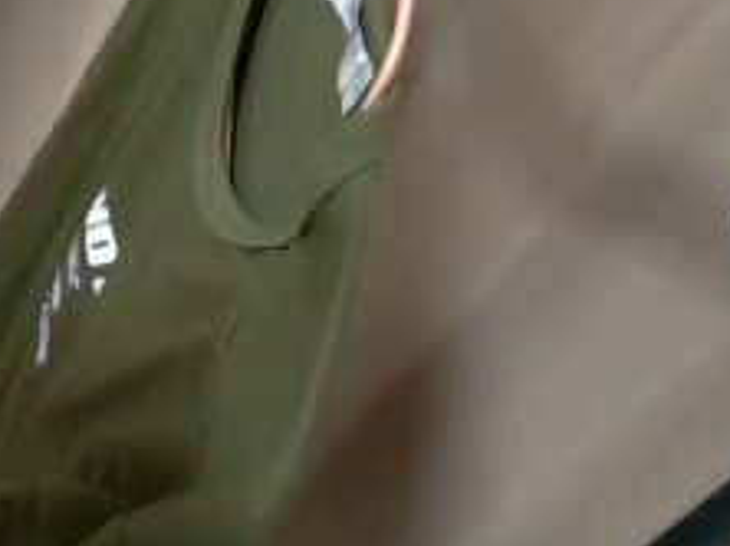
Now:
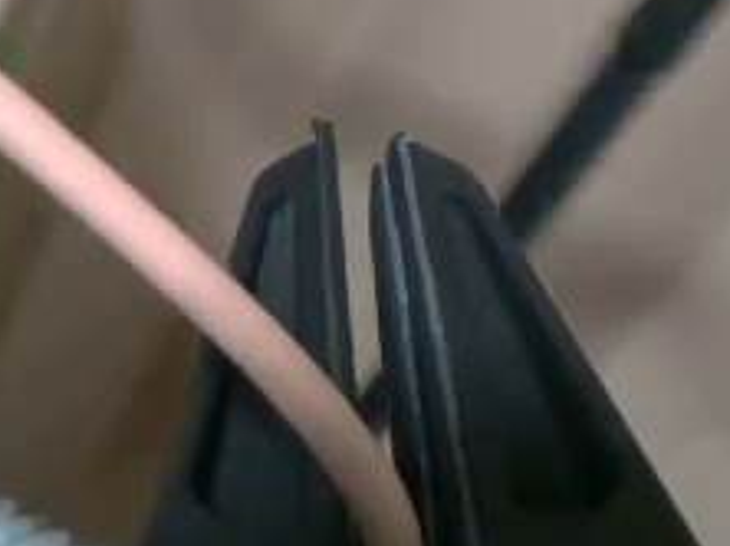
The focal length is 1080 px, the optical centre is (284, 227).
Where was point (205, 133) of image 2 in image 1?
[472, 189]
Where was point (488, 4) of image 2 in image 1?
out of view
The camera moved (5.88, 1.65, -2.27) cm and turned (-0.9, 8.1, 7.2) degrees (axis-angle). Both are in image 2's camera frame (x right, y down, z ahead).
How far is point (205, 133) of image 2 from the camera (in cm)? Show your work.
Match in image 1: (472, 189)
Lens distortion: small
Without the rotation = (472, 189) rotated by (0.9, -8.1, -7.2) degrees = (311, 159)
Disparity in x = 311 - 205 = 106 px
Pixels from centre = 311 - 284 = 27 px
Depth = (focal length · move right - pixels from centre · move ahead) / disparity = (1080 · 5.88 - 27 · (-2.27)) / 106 = (6350.4 - (-61.29)) / 106 = 6411.69 / 106 = 60.5 cm
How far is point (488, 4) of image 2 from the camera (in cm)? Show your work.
Match in image 1: out of view, so can't triangulate
Depth ≈ 52.2 cm
